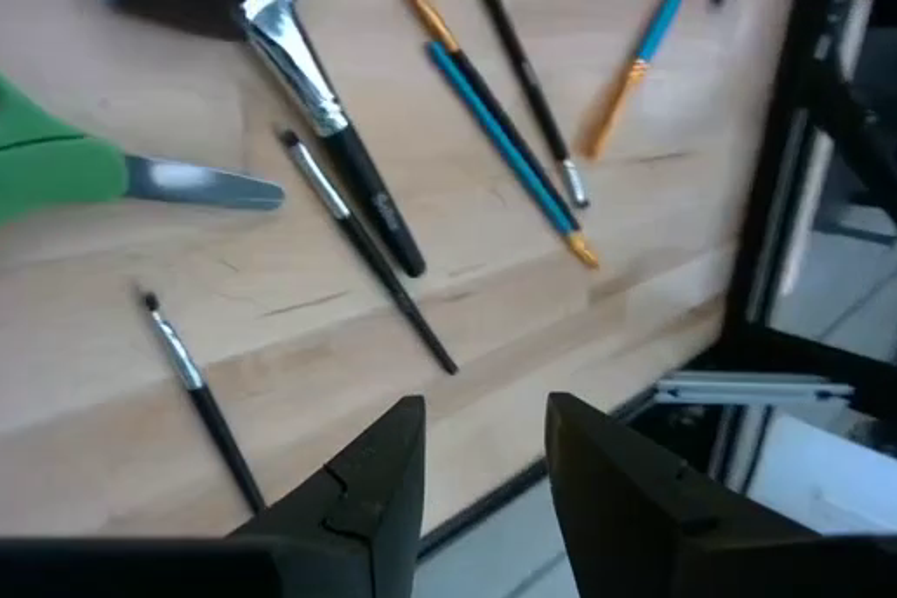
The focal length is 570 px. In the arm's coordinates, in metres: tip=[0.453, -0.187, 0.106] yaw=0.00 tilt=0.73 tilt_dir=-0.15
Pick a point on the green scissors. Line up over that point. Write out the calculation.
Green scissors: pixel (19, 164)
Where the gripper would land: (237, 263)
Gap right in the image ≈ -0.052 m
Gap up in the image ≈ 0.040 m
Image right, in the arm's axes = (cos(yaw), sin(yaw)) = (cos(0.00), sin(0.00)) = (1.000, 0.000)
Image up, in the arm's axes = (-sin(yaw), cos(yaw)) = (0.000, 1.000)
Move = gap right × image right + gap up × image up = -0.052 × (1.000, 0.000) + 0.040 × (0.000, 1.000) = (-0.052, 0.040) m
New position = tip + move = (0.453, -0.187) + (-0.052, 0.040) = (0.401, -0.147) m
Distance to move = √((-0.052)² + 0.040²) = 0.066 m
Lined up to begin with (within 0.02 m)? 0.066 ≥ 0.02, so no
